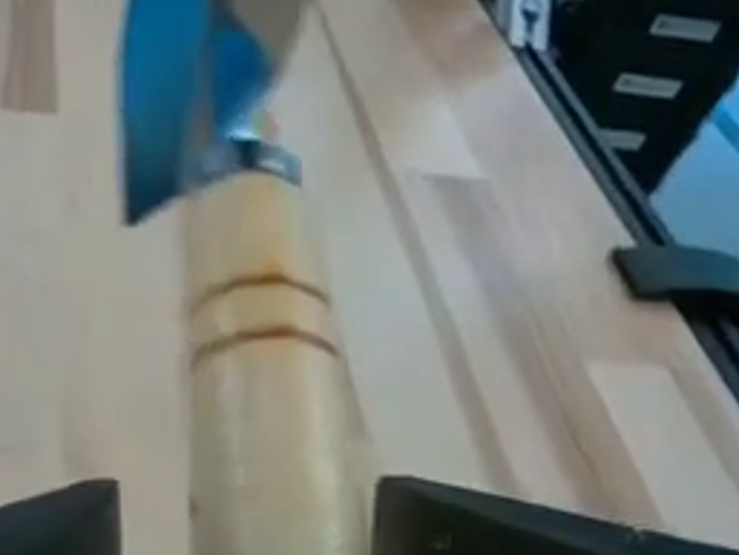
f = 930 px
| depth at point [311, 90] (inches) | 16.6 |
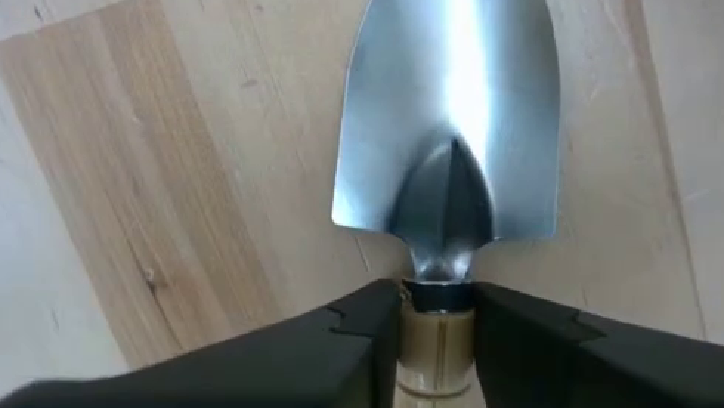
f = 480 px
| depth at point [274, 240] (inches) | 4.1 |
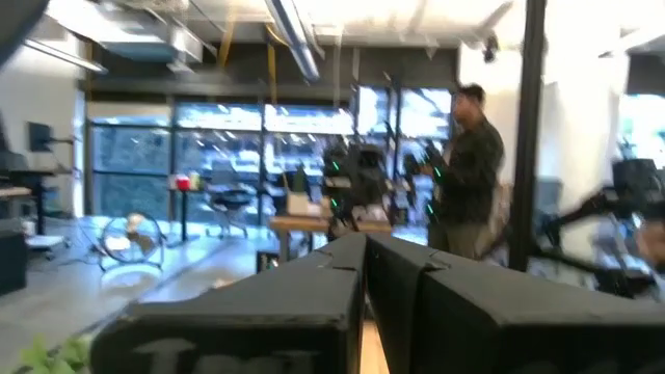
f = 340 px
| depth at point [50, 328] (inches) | 89.2 |
